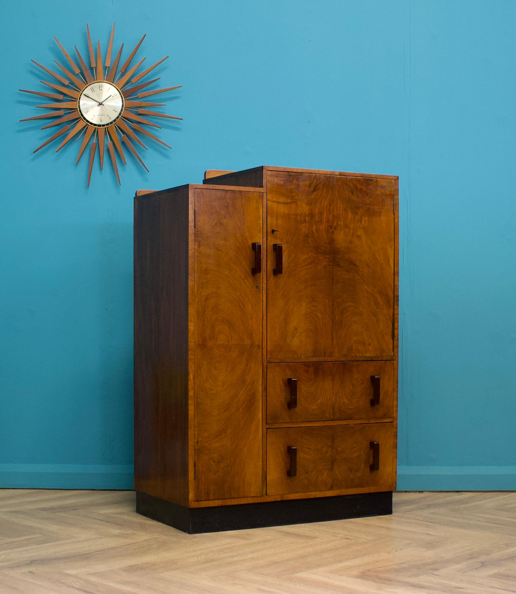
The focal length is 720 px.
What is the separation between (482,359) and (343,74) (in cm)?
165

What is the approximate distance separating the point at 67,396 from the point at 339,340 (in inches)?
57.3

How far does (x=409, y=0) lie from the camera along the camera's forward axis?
3756 millimetres

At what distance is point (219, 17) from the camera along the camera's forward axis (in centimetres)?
368

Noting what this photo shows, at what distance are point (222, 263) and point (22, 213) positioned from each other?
132cm

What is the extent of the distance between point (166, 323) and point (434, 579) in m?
1.38

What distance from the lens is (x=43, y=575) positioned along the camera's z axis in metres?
2.32

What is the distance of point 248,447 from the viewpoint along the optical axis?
2.88 metres

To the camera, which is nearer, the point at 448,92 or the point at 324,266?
the point at 324,266

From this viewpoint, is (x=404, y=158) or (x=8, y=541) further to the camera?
(x=404, y=158)

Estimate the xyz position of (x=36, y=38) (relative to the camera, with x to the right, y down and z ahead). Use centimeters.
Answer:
(-110, -129, 359)

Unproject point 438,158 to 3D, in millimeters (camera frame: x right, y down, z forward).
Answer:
(942, -723, 3760)

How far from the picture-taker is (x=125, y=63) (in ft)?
11.8

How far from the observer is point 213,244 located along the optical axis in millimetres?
2826

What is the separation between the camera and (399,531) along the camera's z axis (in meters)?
2.89

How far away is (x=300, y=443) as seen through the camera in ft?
9.75

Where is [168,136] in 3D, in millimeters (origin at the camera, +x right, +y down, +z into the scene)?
(-457, -816, 3660)

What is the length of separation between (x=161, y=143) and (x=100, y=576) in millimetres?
2148

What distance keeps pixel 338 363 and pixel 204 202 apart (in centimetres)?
89

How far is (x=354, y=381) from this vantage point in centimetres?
308
